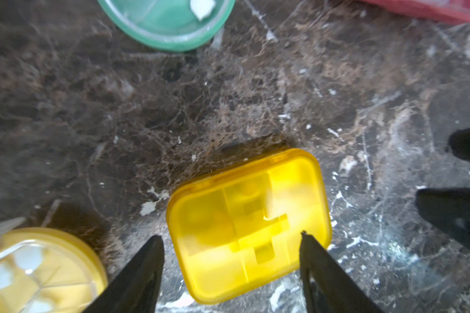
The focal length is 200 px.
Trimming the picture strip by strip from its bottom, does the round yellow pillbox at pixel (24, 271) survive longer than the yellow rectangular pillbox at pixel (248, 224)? no
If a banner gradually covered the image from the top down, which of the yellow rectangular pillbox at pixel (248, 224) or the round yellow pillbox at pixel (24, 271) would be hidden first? the yellow rectangular pillbox
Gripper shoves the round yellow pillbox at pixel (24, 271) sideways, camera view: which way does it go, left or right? left
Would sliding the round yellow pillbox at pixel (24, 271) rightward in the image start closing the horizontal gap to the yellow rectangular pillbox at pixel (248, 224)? yes
